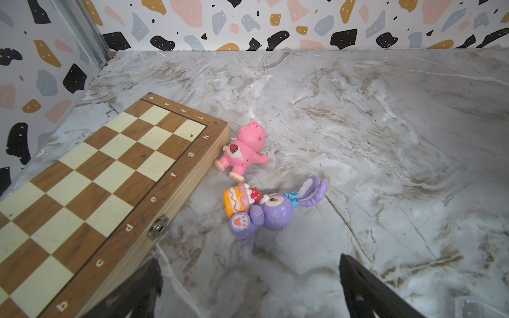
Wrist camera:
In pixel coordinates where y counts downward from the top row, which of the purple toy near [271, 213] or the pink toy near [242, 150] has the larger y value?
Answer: the purple toy
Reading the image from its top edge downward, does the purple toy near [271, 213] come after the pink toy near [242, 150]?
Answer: yes
